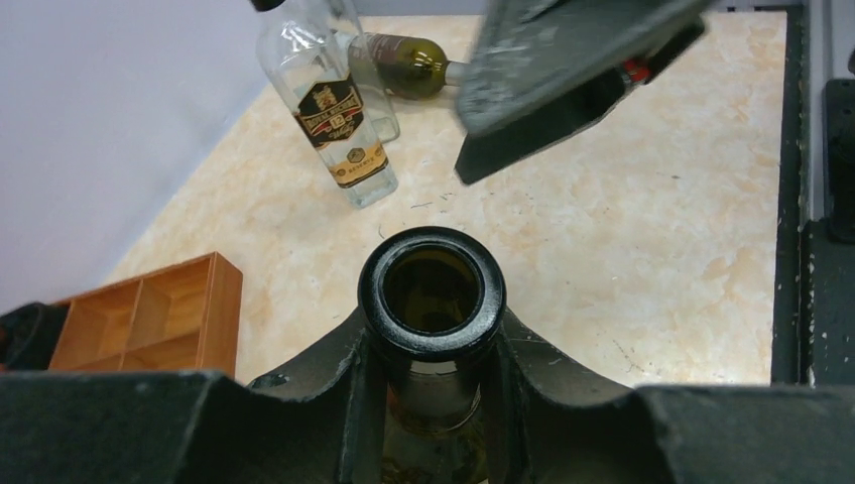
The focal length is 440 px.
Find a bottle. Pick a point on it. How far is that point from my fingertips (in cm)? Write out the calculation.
Where the fingertips would meet: pixel (434, 298), depth ≈ 14.9 cm
Bottle: pixel (416, 70), depth ≈ 54.9 cm
Forward = object depth - fingertip depth = 54.9 - 14.9 = 40.0 cm
Right of the fingertips ≈ -2.2 cm
Down from the fingertips ≈ -23.7 cm
Straight-line distance = √(forward² + right² + down²) = √(40.0² + (-2.2)² + (-23.7)²) = 46.5 cm
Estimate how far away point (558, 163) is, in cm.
47.5
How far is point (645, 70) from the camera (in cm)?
18.4
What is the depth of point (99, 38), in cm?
51.4
